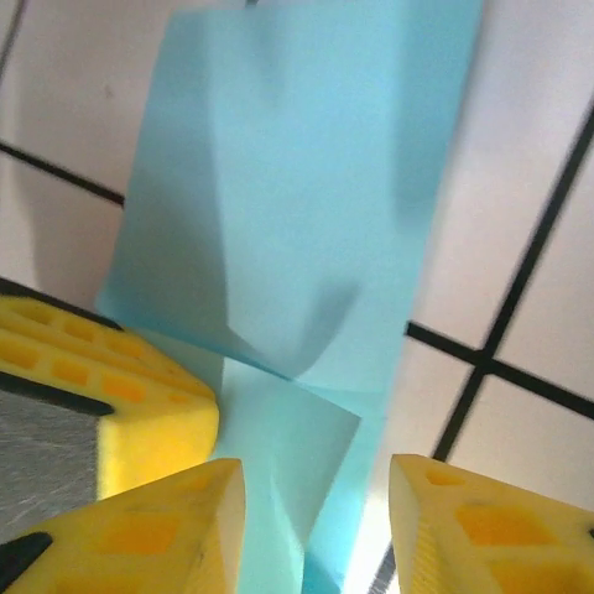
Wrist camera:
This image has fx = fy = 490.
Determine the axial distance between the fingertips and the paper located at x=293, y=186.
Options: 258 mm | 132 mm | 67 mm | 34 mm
67 mm
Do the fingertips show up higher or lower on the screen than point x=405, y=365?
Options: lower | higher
lower
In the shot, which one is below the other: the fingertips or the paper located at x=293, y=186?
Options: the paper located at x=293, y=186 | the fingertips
the fingertips
